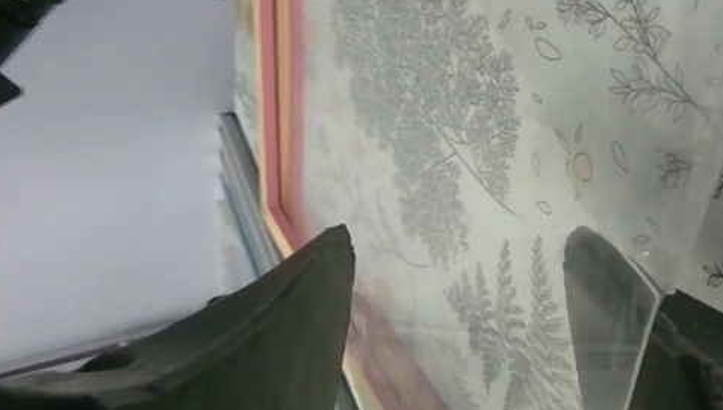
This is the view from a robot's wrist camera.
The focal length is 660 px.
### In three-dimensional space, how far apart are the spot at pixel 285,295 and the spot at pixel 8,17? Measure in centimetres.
32.0 cm.

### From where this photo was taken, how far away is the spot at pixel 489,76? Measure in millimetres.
192 mm.

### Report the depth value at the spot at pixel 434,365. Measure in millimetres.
266 mm.

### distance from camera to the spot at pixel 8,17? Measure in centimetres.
35.3 cm.

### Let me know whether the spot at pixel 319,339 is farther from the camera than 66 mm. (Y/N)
Y.

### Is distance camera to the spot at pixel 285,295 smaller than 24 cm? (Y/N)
Y.

